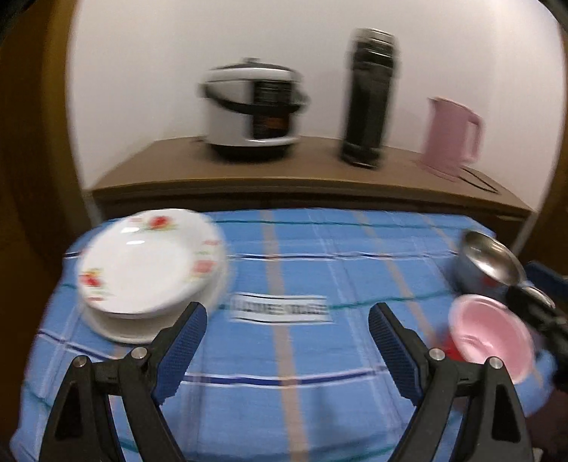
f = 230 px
the blue checked tablecloth at x=284, y=378 depth (from camera): 0.164 metres
range to the spot at x=177, y=251: 0.280 metres
greater camera distance (the spot at x=420, y=85, the spot at x=258, y=219): the spot at x=420, y=85
farthest of the spot at x=213, y=241 and the spot at x=150, y=75: the spot at x=150, y=75
distance the spot at x=384, y=134 to the blue checked tablecloth at x=284, y=378: 0.510 metres
the spot at x=223, y=303 camera distance: 0.224 metres
the spot at x=213, y=241 → the spot at x=150, y=75 length: 0.673 metres
